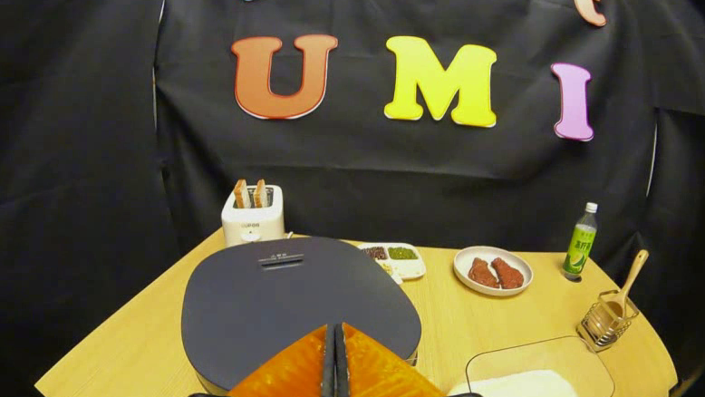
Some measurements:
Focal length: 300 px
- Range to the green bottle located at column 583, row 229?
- It's 53.8 cm away.
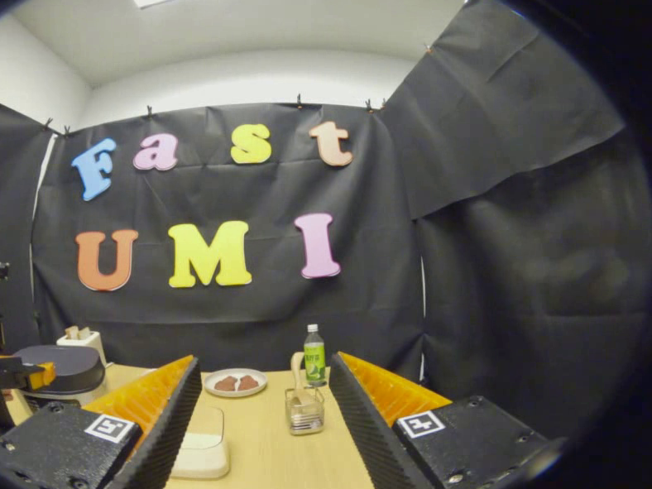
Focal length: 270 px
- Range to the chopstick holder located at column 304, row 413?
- It's 43.1 cm away.
